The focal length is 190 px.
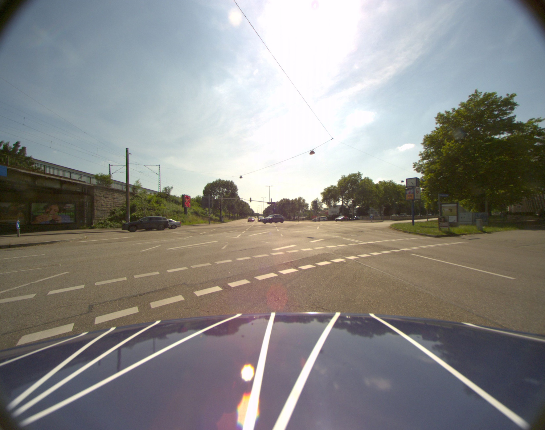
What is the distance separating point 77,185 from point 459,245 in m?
39.6

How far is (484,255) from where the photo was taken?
7429 millimetres

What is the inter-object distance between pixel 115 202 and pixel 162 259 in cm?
3232

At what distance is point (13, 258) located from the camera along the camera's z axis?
25.6 ft

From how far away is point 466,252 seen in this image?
27.0 ft

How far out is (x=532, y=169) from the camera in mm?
20807

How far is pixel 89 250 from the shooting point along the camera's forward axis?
31.0 feet

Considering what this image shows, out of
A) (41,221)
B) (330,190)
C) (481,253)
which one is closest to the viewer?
(481,253)

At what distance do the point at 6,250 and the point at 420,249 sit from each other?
2019 cm

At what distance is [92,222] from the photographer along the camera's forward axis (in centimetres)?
2699

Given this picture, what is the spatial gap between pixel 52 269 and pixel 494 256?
15.6m

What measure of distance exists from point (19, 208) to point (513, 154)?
192 ft

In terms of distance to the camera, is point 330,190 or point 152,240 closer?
point 152,240

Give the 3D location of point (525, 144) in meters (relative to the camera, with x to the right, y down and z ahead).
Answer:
(26.80, -7.67, 20.35)

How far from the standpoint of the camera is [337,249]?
891cm

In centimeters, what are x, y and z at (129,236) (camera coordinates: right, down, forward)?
(-1179, 159, 1566)

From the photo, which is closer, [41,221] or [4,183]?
[4,183]

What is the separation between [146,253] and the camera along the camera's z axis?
843cm

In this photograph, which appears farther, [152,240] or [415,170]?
[415,170]

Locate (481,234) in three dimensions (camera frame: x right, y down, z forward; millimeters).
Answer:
(15051, 1242, 13859)

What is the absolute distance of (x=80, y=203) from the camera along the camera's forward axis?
25598 millimetres

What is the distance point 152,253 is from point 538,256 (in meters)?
15.7

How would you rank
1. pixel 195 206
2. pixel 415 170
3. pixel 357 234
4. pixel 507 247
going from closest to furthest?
pixel 507 247
pixel 357 234
pixel 415 170
pixel 195 206
